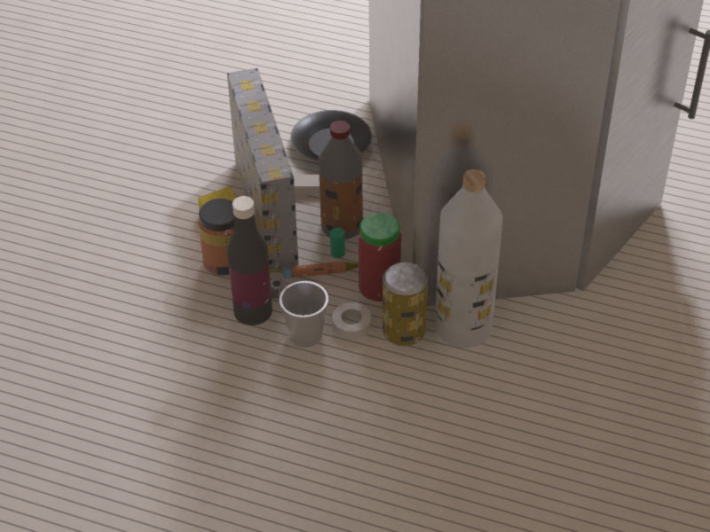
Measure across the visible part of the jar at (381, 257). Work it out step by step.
Real size ~ 6.3 cm
Endpoints: (358, 257), (400, 257)
Size in pixels = 400 - 358 = 42 px
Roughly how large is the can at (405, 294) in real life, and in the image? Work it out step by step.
Real size ~ 13.1 cm
Endpoints: (405, 262), (405, 345)
Size in pixels = 345 - 262 = 83 px
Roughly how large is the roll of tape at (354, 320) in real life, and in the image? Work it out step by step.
Real size ~ 5.8 cm
Endpoints: (332, 320), (370, 320)
Size in pixels = 370 - 332 = 38 px
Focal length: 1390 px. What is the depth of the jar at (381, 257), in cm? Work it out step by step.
Distance = focal length * real size / size in pixels = 1390 * 6.3 / 42 = 208.5 cm
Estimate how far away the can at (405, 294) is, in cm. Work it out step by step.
Distance = focal length * real size / size in pixels = 1390 * 13.1 / 83 = 219.4 cm
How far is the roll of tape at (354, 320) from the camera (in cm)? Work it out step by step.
Distance = focal length * real size / size in pixels = 1390 * 5.8 / 38 = 212.2 cm
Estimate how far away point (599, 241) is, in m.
2.129
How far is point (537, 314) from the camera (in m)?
2.147
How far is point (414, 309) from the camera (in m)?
2.044
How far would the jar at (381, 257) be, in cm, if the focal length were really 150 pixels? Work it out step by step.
Distance = focal length * real size / size in pixels = 150 * 6.3 / 42 = 22.5 cm
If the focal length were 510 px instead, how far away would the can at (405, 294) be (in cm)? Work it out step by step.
Distance = focal length * real size / size in pixels = 510 * 13.1 / 83 = 80.5 cm
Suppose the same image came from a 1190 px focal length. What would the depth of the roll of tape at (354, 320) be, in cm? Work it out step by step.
Distance = focal length * real size / size in pixels = 1190 * 5.8 / 38 = 181.6 cm
